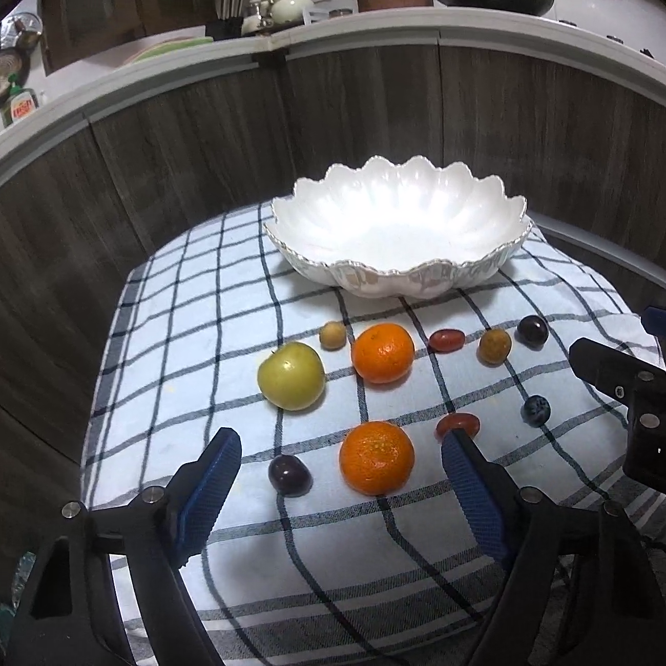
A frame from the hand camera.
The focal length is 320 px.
> Would the blueberry be cut away before the middle if you cropped the photo bit by bit from its right side?
yes
> From which side should air be blown at the blueberry to move it away from the photo's middle, right or left?
left
